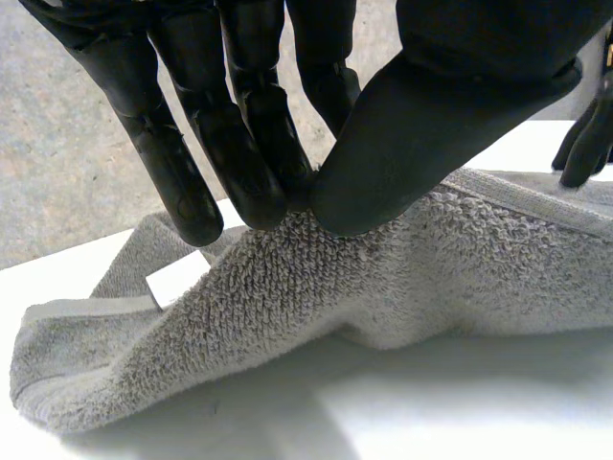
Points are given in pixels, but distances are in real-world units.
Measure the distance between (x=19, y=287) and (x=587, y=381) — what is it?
62.7 cm

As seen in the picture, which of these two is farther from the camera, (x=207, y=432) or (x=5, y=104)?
(x=5, y=104)

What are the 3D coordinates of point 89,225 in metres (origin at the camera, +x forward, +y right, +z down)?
(0.631, -0.368, -0.013)

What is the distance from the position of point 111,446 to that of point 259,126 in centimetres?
20.1

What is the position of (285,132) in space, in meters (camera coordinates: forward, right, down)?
(0.136, -0.008, -0.036)

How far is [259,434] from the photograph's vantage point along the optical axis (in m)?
0.20

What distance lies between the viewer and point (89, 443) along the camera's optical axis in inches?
8.62

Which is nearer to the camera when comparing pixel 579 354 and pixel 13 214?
pixel 579 354

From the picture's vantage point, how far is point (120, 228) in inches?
25.67

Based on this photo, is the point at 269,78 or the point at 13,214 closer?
the point at 269,78

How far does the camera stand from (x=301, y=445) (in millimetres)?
187

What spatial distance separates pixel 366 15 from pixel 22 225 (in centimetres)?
72.9

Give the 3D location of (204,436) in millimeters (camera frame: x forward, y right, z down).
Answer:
(203, -56, 111)

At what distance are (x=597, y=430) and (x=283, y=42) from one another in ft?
2.33

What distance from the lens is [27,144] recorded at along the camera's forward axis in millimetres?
567

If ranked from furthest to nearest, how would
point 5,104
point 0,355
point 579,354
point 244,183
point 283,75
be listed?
point 283,75 → point 5,104 → point 0,355 → point 579,354 → point 244,183

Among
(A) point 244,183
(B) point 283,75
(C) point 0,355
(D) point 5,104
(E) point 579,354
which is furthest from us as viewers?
(B) point 283,75

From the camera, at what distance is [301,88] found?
2.397ft

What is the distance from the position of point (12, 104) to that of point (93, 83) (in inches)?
4.47

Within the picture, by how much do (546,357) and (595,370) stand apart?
0.02 metres

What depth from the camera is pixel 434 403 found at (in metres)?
0.19

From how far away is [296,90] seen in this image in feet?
2.39

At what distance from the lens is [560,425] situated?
166 millimetres
